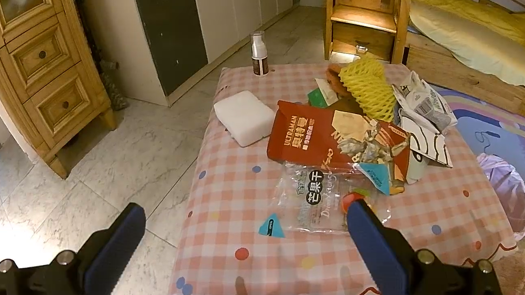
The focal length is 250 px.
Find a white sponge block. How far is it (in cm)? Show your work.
Location: (245, 117)
Opposite edges: (227, 130), (263, 102)
Span in pixels = √((263 - 227)² + (130 - 102)²) = 46 px
Actual span ≈ 7.3 cm
Depth = focal length · actual span / span in pixels = 250 · 7.3 / 46 = 39.7 cm
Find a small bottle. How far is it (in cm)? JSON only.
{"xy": [259, 54], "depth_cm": 49.5}
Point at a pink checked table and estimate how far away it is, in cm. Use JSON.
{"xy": [267, 272], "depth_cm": 22.7}
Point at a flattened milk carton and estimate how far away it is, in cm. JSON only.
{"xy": [425, 105], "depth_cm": 29.5}
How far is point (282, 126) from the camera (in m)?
0.339
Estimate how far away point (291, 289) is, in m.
0.213
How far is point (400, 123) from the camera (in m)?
0.297
